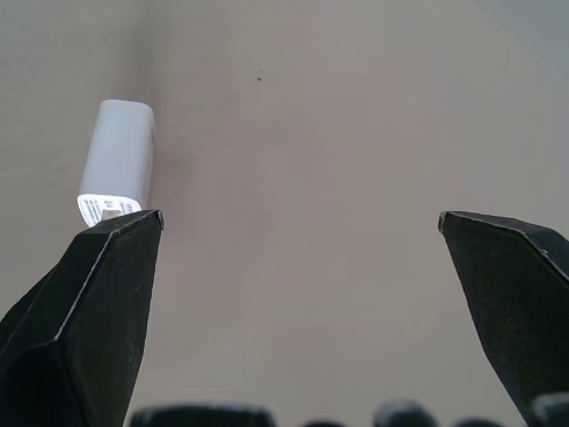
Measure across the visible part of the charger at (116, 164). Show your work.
Physical span ≈ 2.6 cm
Endpoints: (87, 159), (150, 170)
Span in the image = √((150 - 87)² + (170 - 159)²) = 64 px
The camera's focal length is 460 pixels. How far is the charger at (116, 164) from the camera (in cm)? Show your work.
Distance = focal length × physical span / span in the image = 460 × 2.6 / 64 = 18.7 cm
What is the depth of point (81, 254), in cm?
7.1
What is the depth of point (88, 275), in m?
0.067
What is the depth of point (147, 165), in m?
0.197
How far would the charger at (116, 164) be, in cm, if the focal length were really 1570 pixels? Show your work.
Distance = focal length × physical span / span in the image = 1570 × 2.6 / 64 = 63.8 cm
